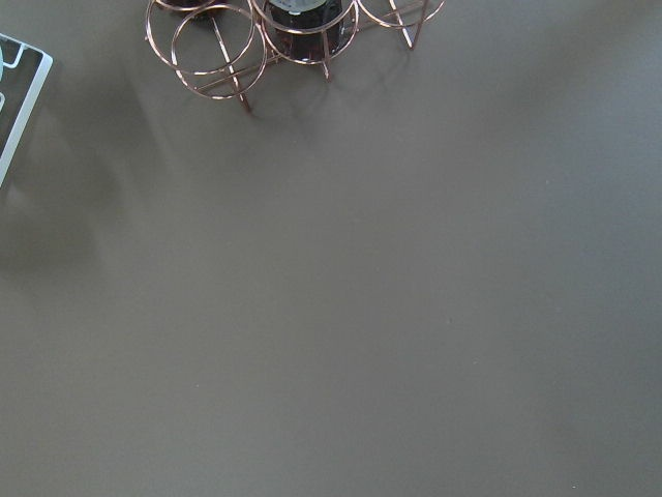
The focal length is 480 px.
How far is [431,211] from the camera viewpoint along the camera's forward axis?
48.4 centimetres

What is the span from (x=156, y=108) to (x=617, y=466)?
0.587 metres

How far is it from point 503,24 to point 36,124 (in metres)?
0.489

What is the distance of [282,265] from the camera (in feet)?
1.599

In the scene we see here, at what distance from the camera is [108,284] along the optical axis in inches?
19.36

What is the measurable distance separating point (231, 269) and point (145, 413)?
0.170 m

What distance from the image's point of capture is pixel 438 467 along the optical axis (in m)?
0.479

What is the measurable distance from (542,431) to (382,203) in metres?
0.277

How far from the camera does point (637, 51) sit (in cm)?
48.3

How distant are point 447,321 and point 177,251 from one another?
0.282 metres

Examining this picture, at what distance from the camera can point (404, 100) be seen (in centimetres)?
48.7

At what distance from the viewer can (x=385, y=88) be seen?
0.488 meters

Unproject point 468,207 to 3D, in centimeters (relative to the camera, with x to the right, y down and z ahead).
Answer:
(13.7, -4.4, 48.3)

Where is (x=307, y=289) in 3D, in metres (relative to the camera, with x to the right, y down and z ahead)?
(-0.024, 0.038, 0.486)

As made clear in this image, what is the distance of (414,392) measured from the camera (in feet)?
1.574

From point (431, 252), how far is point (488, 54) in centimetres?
20.8

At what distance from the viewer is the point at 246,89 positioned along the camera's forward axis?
0.484 metres

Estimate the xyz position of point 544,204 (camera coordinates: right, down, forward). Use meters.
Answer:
(0.213, -0.047, 0.481)
